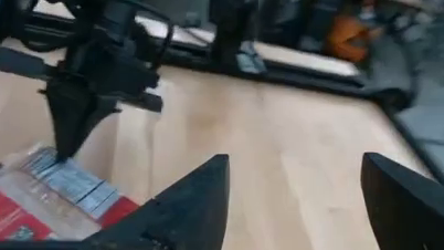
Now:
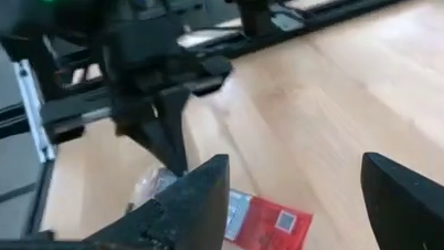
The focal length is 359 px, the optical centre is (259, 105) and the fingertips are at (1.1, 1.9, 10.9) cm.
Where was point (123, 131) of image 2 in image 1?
[47, 94]
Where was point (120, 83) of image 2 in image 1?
[75, 74]
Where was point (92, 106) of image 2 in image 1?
[37, 67]
